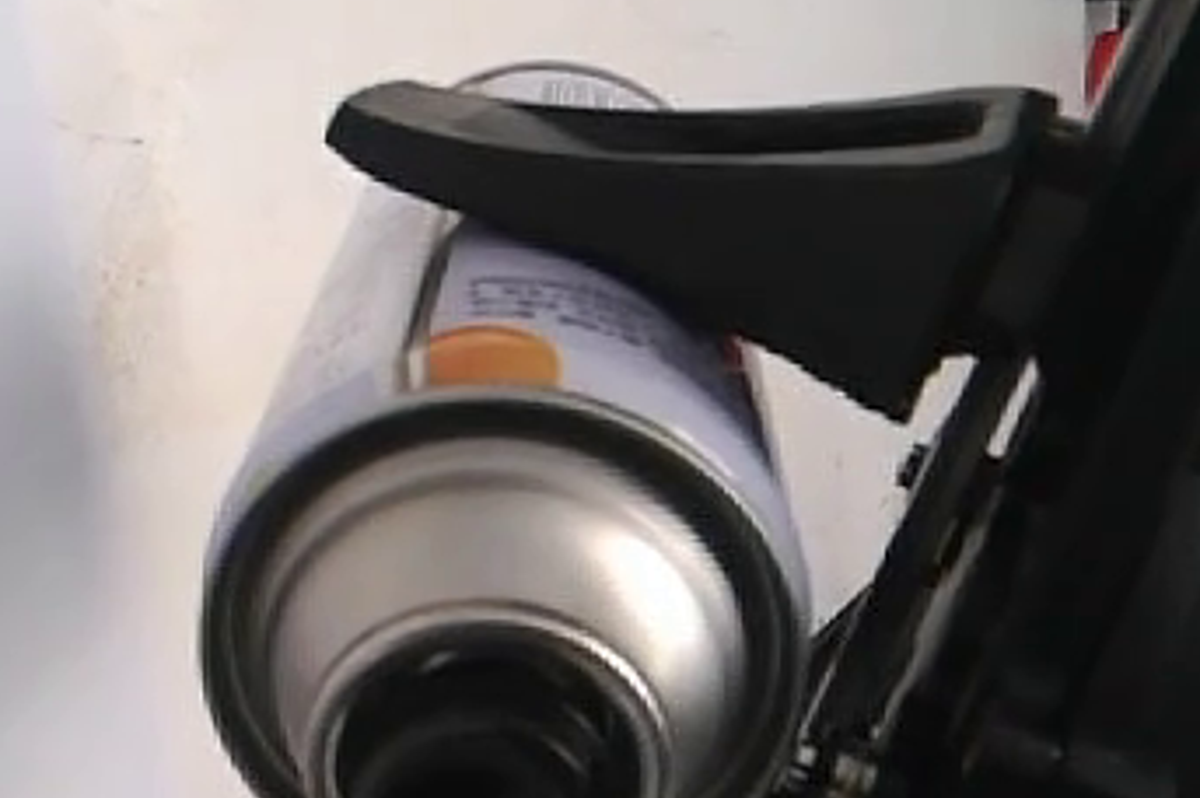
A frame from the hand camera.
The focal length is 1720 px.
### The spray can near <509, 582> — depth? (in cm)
Approx. 15.6cm.

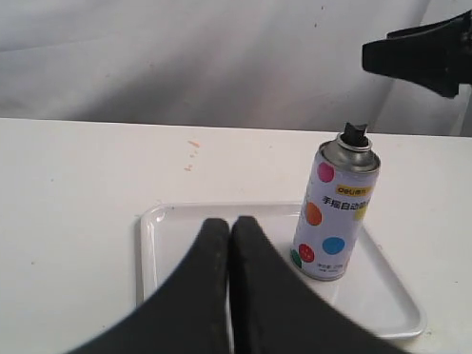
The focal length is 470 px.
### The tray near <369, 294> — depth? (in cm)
Approx. 47.7cm.

